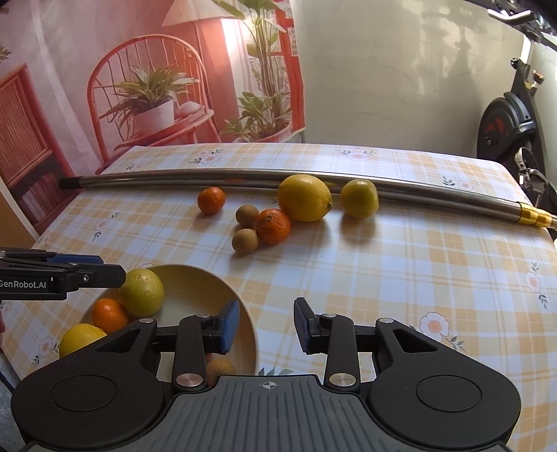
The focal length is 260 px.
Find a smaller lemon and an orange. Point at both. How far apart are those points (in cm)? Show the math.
Smaller lemon: pixel (358, 195), depth: about 27.2 cm
Orange: pixel (271, 223), depth: about 27.1 cm
Difference across the image: about 10.2 cm
Depth difference = 27.2 - 27.1 = 0.1 cm
Straight-line distance = sqrt(difference across the image^2 + depth difference^2) = sqrt(10.2^2 + 0.1^2) = 10.2 cm
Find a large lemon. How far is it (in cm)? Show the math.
Pixel: (304, 198)
Edges: (277, 198), (331, 198)
Apparent size = 331 - 277 = 54 px
Actual size: about 6.0 cm
Depth = focal length * actual size / apparent size = 260 * 6.0 / 54 = 28.9 cm
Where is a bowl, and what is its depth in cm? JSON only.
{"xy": [194, 291], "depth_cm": 24.4}
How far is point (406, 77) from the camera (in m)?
0.964
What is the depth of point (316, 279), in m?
0.249
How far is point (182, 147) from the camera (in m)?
0.541
